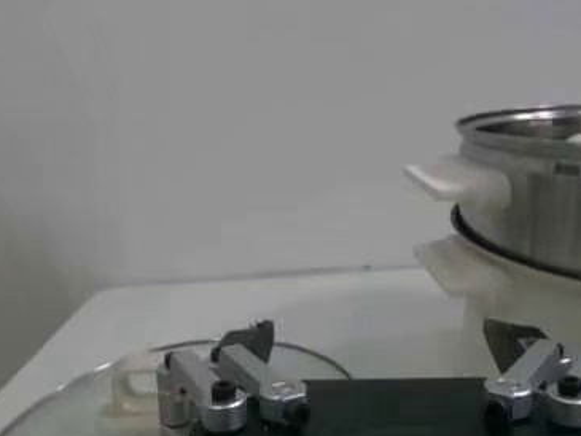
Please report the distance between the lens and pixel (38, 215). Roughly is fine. About 685 millimeters from the camera.
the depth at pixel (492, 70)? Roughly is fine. About 615 millimeters.
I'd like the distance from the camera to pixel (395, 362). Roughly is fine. Maybe 471 millimeters.
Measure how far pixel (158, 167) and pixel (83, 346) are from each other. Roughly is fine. Around 223 millimeters.
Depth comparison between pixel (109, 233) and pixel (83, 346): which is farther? Pixel (109, 233) sits farther back.
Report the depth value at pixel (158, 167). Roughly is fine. Approximately 663 millimeters.
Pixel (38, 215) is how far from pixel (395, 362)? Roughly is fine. It's about 476 millimeters.
